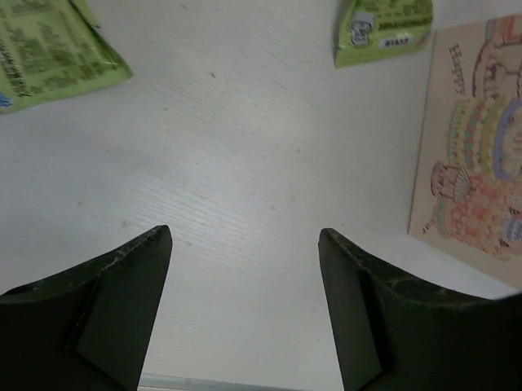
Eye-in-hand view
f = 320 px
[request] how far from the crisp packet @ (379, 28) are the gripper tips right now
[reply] 21.0 cm
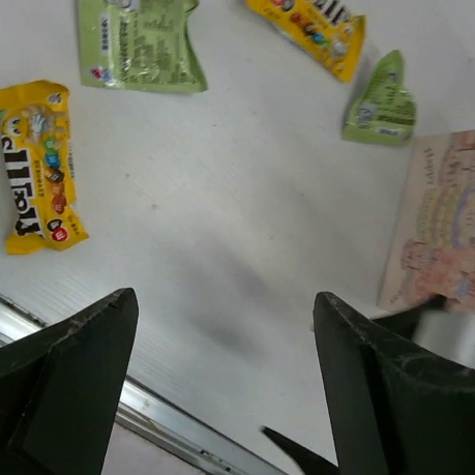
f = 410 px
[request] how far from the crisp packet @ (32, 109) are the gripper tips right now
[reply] 22.4 cm
